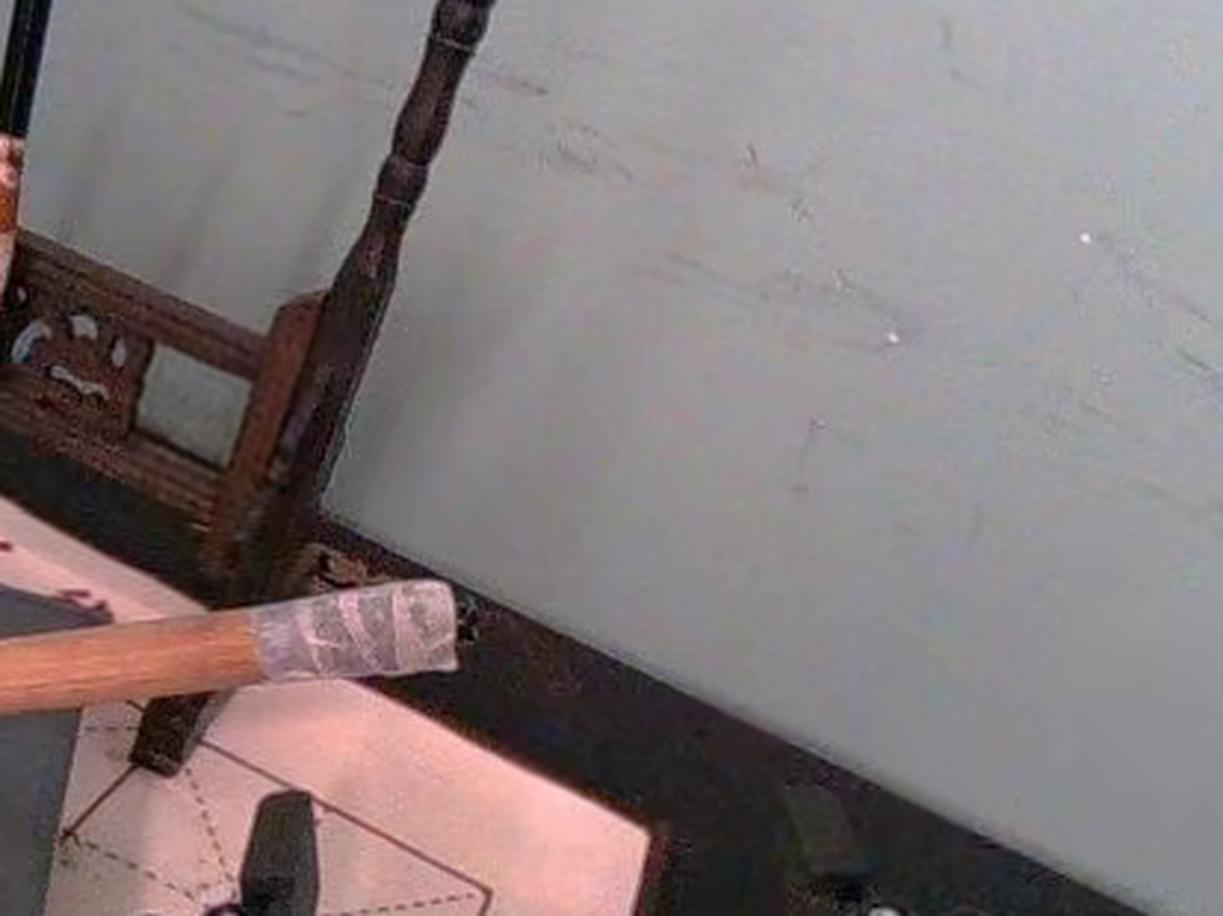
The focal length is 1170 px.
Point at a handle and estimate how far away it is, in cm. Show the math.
Location: (394, 627)
Endpoints: (128, 623), (136, 699)
Span in the image = √((136 - 128)² + (699 - 623)²) = 76 px
Real span ≈ 1.3 cm
Distance from the camera = focal length · real span / span in the image = 1170 · 1.3 / 76 = 20.0 cm
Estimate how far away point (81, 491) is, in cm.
40.3
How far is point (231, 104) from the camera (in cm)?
41.4
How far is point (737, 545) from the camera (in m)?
0.420
